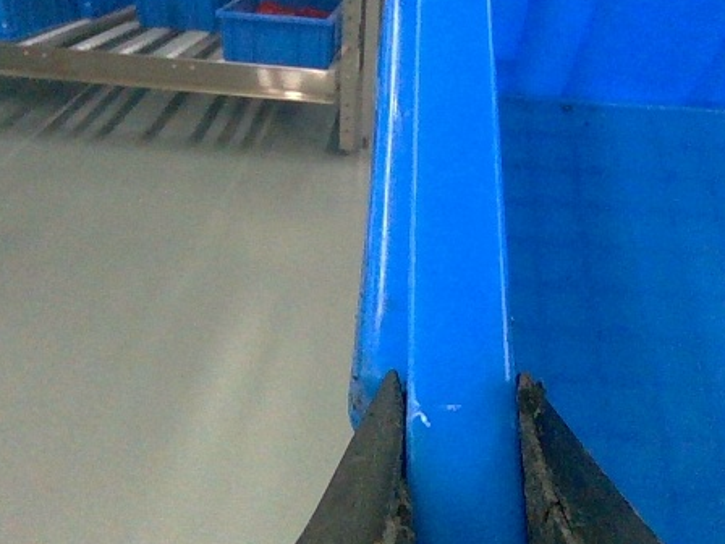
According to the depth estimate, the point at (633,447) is 9 inches from the camera.
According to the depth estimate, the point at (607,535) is 3 inches from the camera.
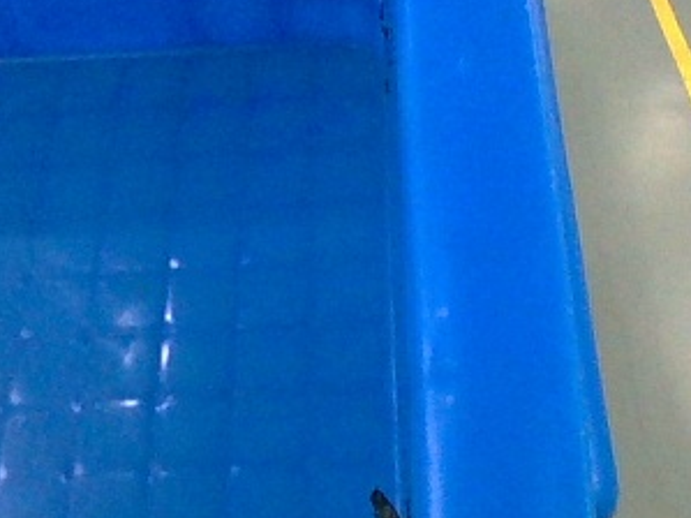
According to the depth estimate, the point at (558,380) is 3 inches from the camera.
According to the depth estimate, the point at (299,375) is 10 inches from the camera.
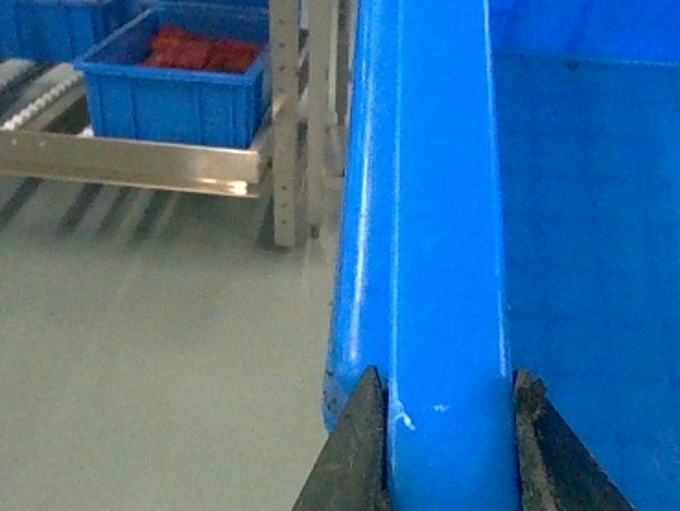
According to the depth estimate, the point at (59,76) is 73 inches from the camera.
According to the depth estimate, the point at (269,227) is 74 inches from the camera.
